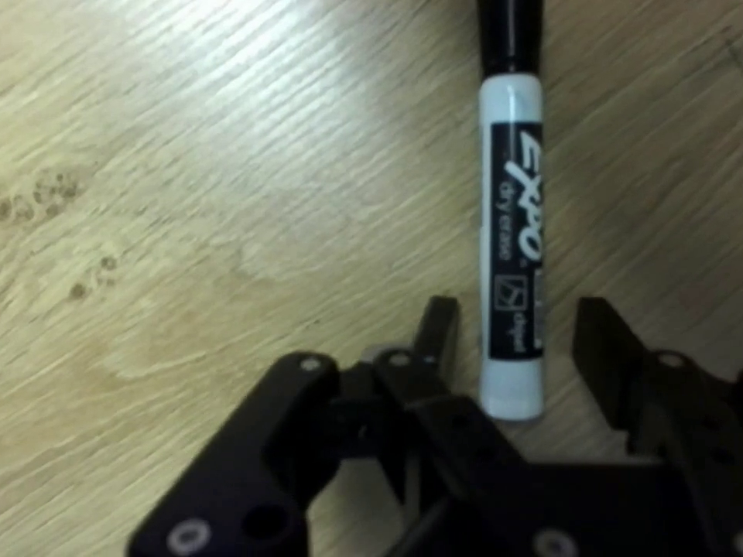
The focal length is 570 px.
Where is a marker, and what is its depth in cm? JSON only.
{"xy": [511, 240], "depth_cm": 14.8}
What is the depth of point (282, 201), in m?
0.160
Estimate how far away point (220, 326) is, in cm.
16.5
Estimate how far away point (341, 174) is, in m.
0.161
